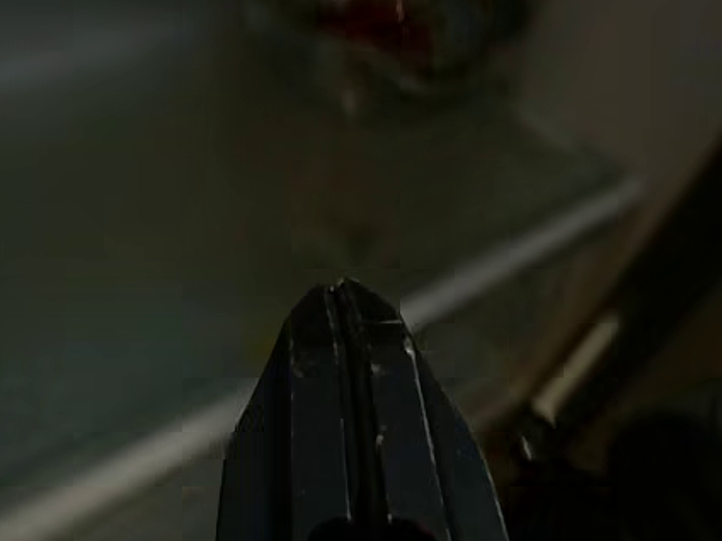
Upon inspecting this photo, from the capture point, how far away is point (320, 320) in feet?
0.296

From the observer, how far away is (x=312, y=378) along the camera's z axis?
8.1 centimetres

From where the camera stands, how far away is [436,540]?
0.223 feet

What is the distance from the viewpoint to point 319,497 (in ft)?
0.227

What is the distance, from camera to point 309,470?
7.1 centimetres

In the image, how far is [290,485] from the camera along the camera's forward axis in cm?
6.9

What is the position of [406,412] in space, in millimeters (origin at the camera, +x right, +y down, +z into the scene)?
(5, 16, 79)

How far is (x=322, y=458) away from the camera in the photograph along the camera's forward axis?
73mm

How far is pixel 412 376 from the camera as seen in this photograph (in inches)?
3.30

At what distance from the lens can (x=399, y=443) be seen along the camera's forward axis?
0.076m
